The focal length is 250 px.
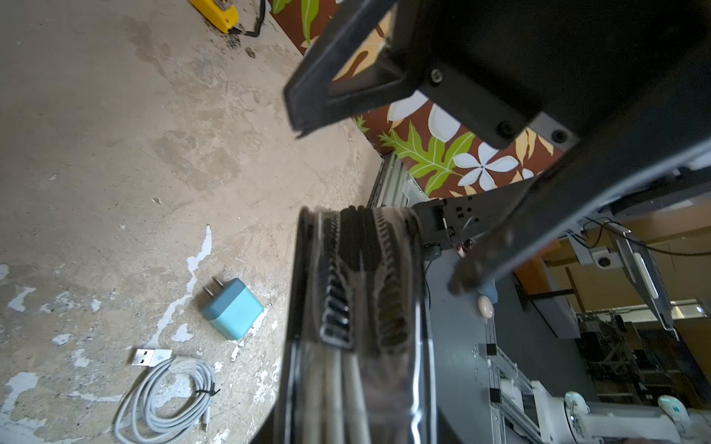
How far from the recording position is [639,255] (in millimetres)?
476

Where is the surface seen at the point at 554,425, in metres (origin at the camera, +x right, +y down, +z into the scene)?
(0.575, 0.551, 0.708)

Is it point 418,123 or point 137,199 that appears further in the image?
point 418,123

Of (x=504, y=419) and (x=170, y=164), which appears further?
(x=504, y=419)

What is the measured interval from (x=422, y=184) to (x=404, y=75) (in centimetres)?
65.1

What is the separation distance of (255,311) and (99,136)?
22.2cm

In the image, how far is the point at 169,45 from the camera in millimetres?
325

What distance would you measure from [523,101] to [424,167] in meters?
0.621

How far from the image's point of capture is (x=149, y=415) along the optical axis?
0.659 ft

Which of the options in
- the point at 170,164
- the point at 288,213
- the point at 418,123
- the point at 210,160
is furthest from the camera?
the point at 418,123

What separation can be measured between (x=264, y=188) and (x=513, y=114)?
1.050ft

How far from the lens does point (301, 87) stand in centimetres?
7.0

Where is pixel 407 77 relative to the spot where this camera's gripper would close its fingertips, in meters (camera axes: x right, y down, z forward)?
(0.024, -0.110, 0.017)

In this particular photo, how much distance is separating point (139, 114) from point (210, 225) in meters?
0.135

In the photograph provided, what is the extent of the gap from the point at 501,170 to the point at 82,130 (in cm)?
75.7

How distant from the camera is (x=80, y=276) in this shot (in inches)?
7.99

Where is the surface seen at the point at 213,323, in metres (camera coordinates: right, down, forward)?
(-0.139, 0.097, 0.248)

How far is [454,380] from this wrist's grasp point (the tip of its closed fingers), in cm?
56.4

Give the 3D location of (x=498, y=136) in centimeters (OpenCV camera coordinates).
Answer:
(6.5, -3.5, 11.1)

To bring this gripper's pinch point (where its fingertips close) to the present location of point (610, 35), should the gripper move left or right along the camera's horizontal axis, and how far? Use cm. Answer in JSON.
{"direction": "right", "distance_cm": 7.3}

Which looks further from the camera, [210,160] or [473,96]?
[210,160]

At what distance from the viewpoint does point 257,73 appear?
42.2 centimetres

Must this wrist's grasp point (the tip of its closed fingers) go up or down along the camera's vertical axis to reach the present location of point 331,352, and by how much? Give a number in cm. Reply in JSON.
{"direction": "up", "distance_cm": 2.5}

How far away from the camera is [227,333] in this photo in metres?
0.251

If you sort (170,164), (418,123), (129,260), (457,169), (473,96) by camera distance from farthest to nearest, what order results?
(457,169) → (418,123) → (170,164) → (129,260) → (473,96)

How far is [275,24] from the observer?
1.652ft

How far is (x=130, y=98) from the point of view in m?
0.272
